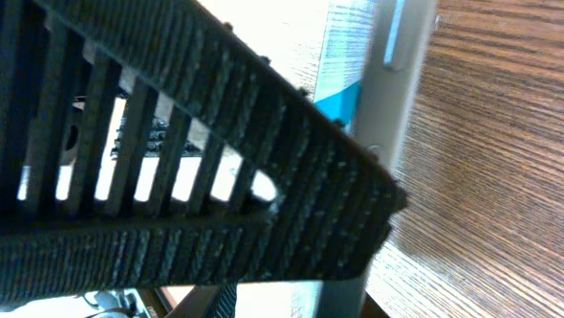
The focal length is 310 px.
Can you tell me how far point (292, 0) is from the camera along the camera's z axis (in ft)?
0.505

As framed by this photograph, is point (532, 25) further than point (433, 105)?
No

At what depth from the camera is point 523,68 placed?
0.307 ft

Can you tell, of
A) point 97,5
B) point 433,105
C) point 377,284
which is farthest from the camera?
point 377,284

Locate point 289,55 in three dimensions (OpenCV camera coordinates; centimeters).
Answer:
(0.4, -5.4, 16.2)

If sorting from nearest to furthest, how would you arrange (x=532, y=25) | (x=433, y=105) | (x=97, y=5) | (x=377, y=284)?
(x=97, y=5), (x=532, y=25), (x=433, y=105), (x=377, y=284)

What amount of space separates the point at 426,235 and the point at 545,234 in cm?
3.8

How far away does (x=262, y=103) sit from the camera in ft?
0.119

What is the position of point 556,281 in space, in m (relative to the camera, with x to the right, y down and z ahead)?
(0.085, 0.038, 0.097)

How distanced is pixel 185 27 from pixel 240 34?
0.551 ft

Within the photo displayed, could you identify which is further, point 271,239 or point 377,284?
point 377,284

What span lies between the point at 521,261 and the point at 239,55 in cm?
11.8

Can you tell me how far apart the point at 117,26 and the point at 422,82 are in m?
0.111

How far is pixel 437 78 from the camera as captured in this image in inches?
4.40

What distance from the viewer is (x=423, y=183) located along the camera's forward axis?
122mm

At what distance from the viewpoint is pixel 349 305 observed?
0.067 m

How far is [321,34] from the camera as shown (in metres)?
0.145

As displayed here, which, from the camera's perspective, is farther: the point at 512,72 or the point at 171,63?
the point at 512,72

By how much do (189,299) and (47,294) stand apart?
0.102 ft

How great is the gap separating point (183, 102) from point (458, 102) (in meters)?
0.104

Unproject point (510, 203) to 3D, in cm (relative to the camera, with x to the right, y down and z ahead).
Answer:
(7.5, 1.5, 10.2)

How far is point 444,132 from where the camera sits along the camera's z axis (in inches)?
4.45

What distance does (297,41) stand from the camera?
0.156 meters
